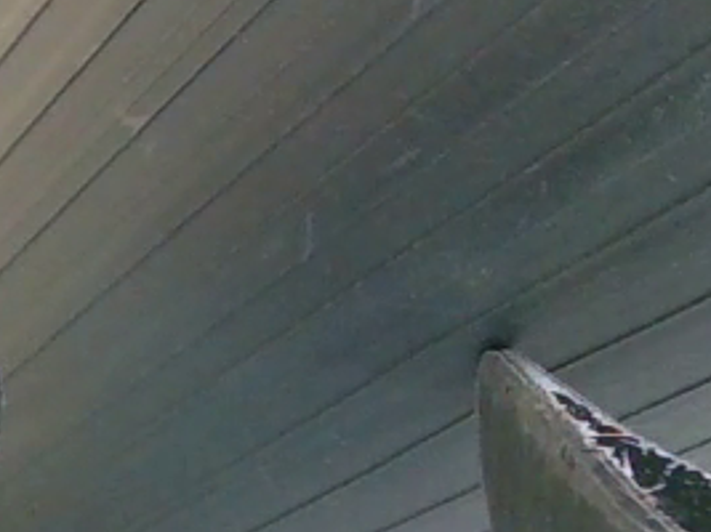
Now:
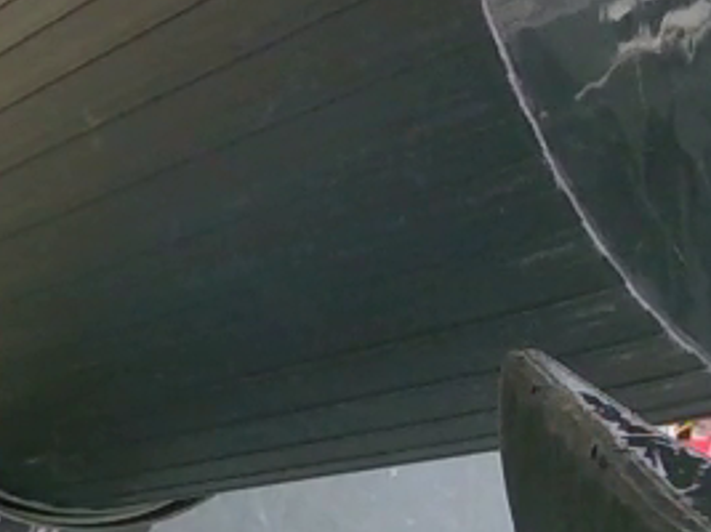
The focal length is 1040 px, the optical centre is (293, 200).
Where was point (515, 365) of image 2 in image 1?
on the gripper
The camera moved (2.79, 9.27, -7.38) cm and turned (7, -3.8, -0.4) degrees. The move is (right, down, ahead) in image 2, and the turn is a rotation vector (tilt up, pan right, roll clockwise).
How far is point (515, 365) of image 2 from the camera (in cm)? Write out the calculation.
Same point in image 1: it moves with the camera, so can't triangulate
Depth by eye ~ 13.9 cm
